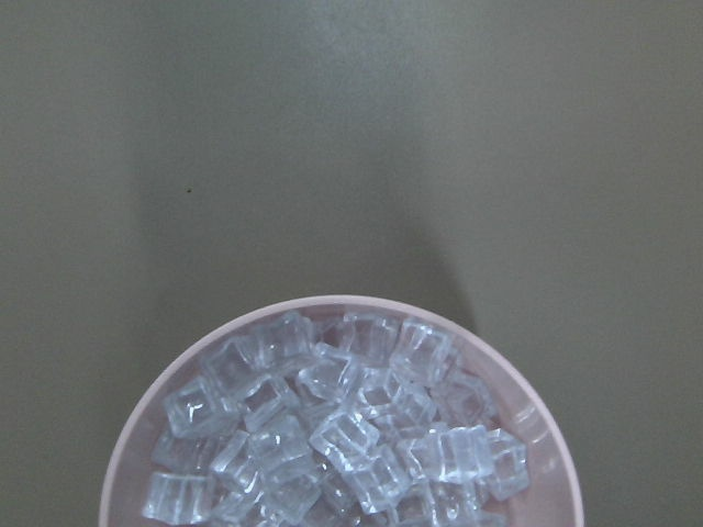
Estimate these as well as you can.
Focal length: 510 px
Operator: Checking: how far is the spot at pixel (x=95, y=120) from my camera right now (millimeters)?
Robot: The camera is separated from the spot at pixel (x=95, y=120) by 301mm.
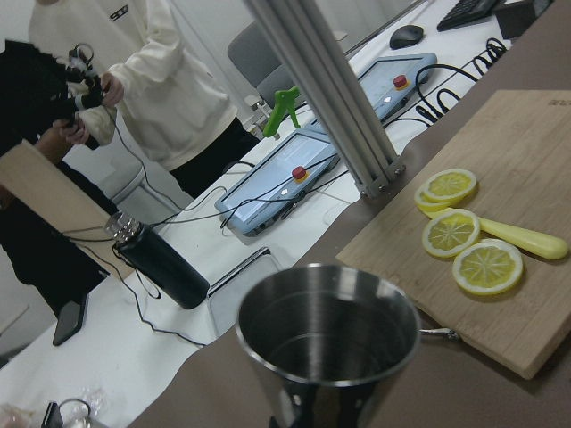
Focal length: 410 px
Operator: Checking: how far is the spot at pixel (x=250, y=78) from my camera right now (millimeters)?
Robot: The camera is separated from the spot at pixel (x=250, y=78) by 2170mm.
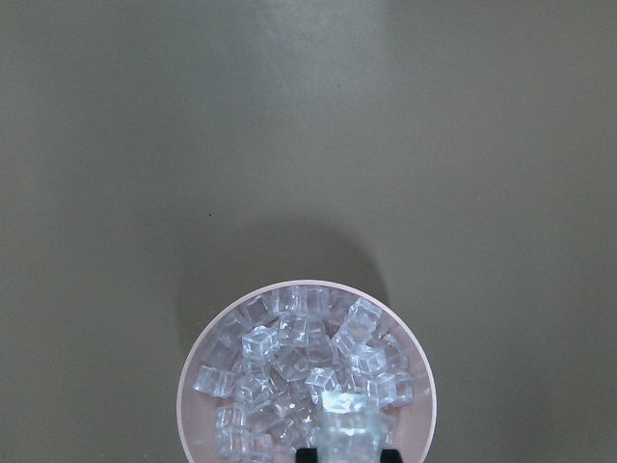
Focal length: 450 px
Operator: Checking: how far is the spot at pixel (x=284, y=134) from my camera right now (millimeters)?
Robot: The camera is separated from the spot at pixel (x=284, y=134) by 421mm.
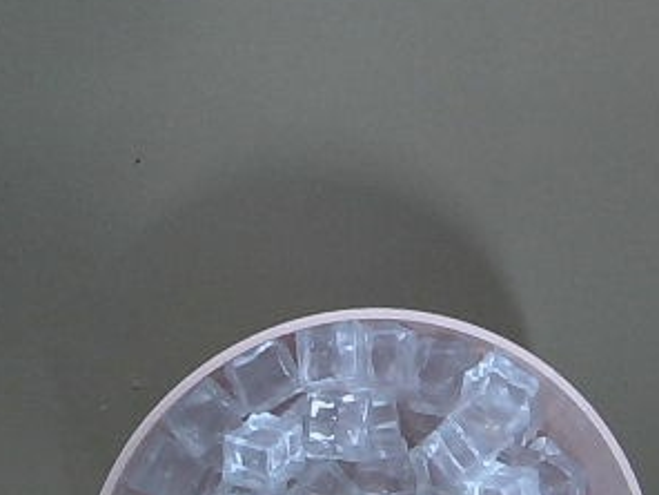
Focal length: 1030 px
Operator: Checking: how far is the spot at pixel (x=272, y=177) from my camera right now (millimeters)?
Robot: The camera is separated from the spot at pixel (x=272, y=177) by 432mm.
